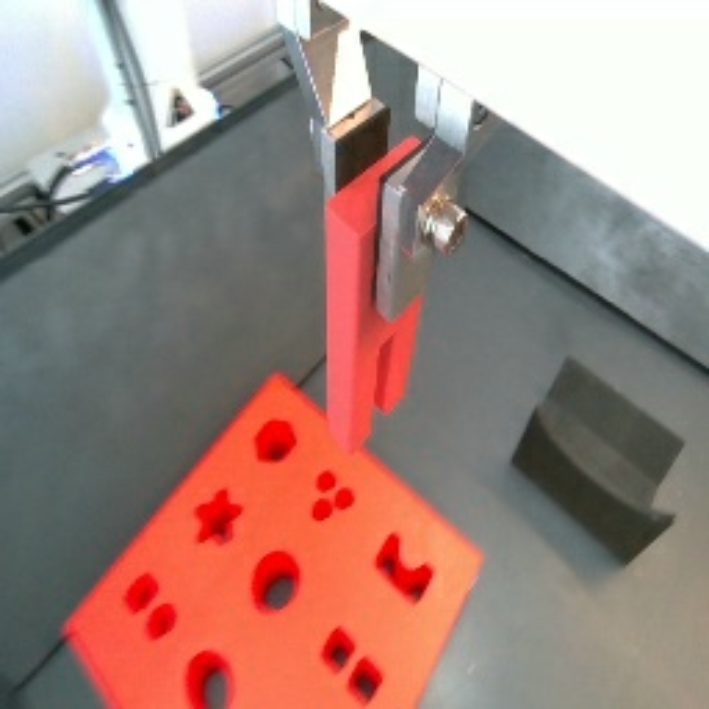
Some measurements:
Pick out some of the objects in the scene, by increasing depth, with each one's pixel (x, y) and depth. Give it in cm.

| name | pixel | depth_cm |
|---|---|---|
| red board with holes | [369, 358] | 16.3 |
| red board with holes | [294, 569] | 36.1 |
| black curved block | [588, 447] | 44.1 |

